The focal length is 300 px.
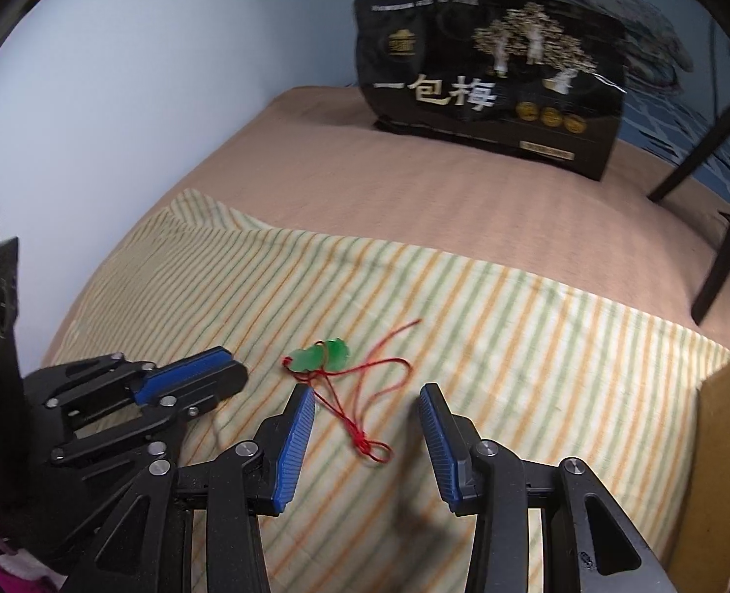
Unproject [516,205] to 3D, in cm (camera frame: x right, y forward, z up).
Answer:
(10.2, 18.0, 6.3)

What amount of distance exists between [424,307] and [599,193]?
185mm

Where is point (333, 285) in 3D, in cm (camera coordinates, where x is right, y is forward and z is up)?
(-1.7, 16.4, 0.6)

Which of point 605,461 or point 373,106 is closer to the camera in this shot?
point 605,461

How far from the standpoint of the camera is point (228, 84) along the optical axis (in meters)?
0.316

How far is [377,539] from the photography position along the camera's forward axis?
0.089m

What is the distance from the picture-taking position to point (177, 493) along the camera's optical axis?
2.14 inches

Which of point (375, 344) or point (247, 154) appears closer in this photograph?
point (375, 344)

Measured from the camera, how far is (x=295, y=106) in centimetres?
36.2

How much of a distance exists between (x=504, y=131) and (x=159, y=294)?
0.991 feet

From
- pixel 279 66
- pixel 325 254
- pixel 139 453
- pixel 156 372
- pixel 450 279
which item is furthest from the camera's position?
pixel 279 66

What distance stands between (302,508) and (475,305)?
0.122 metres

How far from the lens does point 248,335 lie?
0.156 meters

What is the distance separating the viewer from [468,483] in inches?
2.51

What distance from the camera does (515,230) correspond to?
0.550ft

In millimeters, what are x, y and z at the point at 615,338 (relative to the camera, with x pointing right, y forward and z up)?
(125, 112, -19)

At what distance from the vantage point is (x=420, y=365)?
5.10 inches

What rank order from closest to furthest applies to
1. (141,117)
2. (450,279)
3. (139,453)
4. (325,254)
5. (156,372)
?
(139,453) < (156,372) < (450,279) < (325,254) < (141,117)

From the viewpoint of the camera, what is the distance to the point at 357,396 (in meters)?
0.127

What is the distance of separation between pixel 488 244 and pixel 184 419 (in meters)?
0.182

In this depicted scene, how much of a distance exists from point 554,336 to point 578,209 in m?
0.113

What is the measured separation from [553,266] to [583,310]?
0.107 feet
